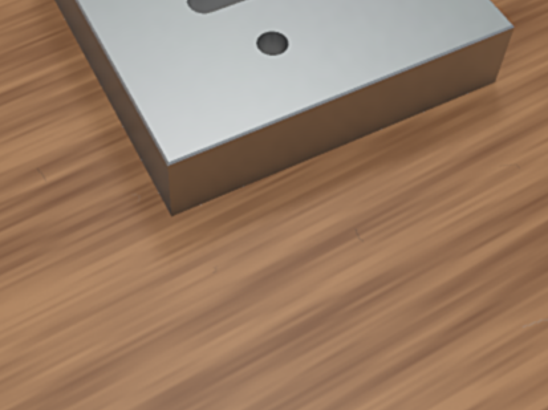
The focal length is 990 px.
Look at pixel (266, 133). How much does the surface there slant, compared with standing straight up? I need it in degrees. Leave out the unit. 1
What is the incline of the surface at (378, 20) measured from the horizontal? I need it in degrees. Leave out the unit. 0
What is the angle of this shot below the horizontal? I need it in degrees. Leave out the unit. 58
